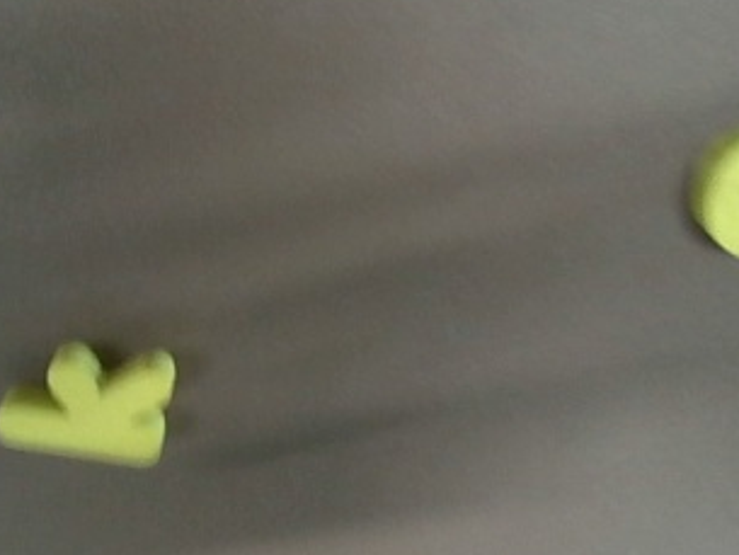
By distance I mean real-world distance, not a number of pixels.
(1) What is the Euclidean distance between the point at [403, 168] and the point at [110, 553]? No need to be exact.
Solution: about 4 inches
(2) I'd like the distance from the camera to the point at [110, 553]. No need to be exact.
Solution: about 8 inches
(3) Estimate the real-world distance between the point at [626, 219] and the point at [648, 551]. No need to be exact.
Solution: about 3 inches
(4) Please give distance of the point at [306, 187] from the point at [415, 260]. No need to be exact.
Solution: about 1 inch
